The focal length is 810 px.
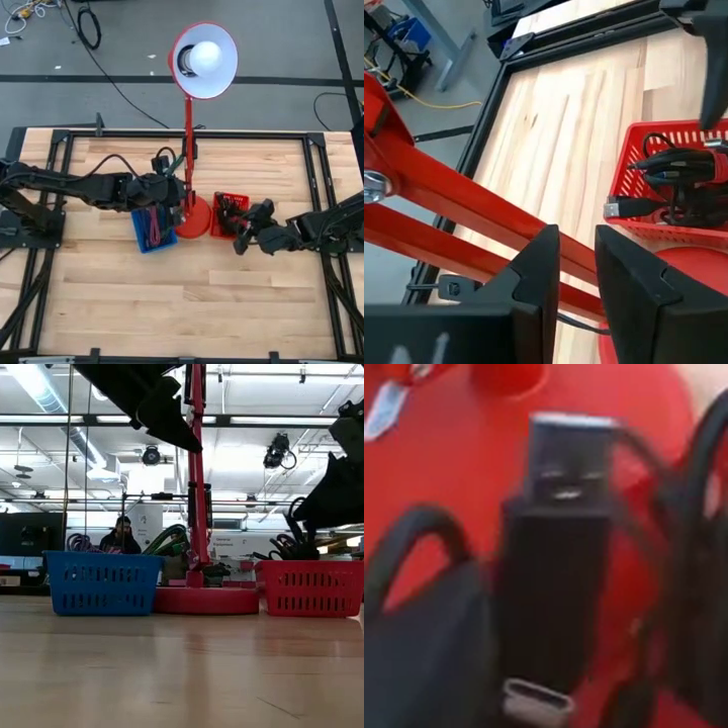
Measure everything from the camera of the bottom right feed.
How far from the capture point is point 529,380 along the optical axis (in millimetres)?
252

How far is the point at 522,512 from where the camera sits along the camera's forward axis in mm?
126

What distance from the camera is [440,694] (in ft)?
0.246

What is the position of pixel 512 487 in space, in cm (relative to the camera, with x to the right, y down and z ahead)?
(-1.0, -1.7, 23.4)

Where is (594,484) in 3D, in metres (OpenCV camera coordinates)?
(0.008, -0.010, 0.129)

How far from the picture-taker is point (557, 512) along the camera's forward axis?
0.125 metres

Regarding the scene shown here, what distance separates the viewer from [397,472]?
0.243 metres

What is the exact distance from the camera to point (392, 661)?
0.075m

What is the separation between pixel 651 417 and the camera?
0.246 meters

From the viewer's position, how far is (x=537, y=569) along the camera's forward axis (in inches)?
4.94

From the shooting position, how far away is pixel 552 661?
127 mm
